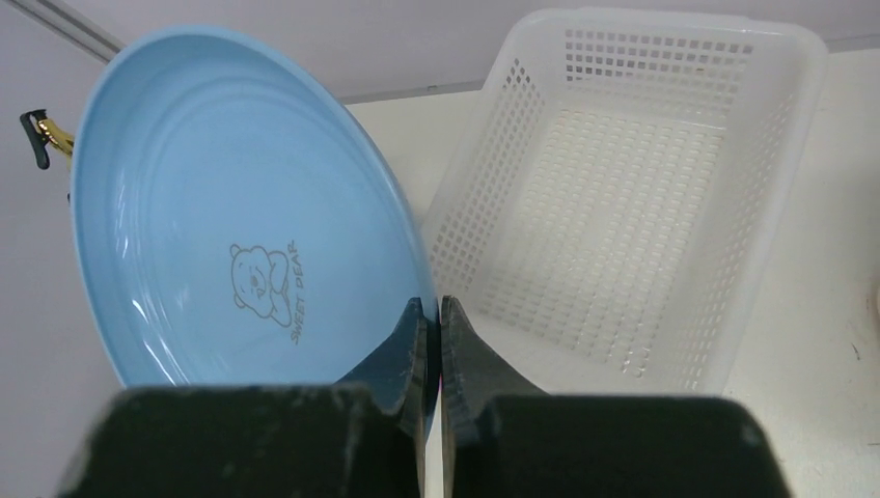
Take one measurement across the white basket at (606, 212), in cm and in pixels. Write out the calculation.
Physical size ≈ 26.4 cm
Edges: (462, 141), (770, 239)
Size in pixels = √((770 − 462)² + (239 − 141)²) = 323 px
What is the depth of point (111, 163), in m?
0.190
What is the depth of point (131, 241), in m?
0.203
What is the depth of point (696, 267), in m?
0.420
